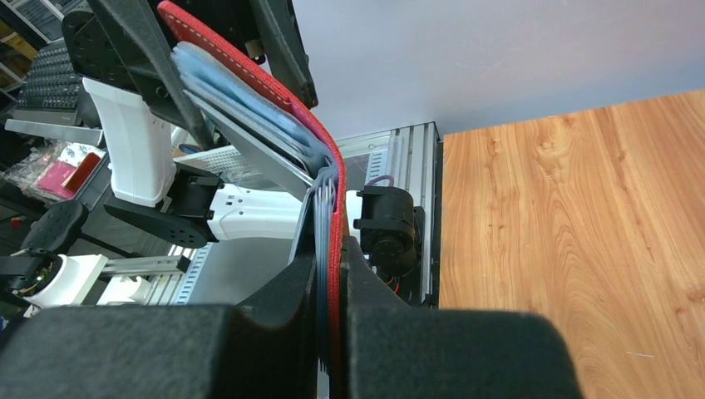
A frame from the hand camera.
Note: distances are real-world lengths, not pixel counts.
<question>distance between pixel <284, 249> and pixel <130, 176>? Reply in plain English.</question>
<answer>The Euclidean distance from pixel <284, 249> to pixel <130, 176> measures 32.6 cm.</answer>
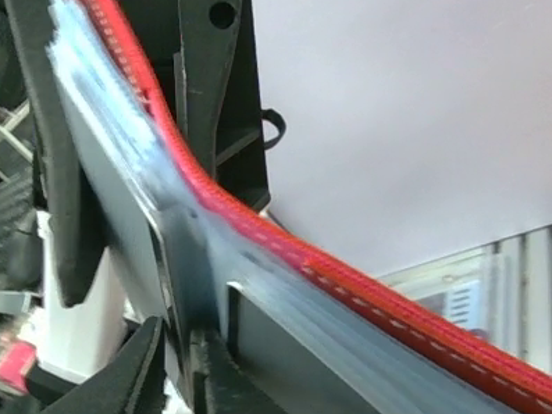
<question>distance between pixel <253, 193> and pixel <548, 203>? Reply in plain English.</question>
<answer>The Euclidean distance from pixel <253, 193> to pixel <548, 203> measures 53.3 cm.</answer>
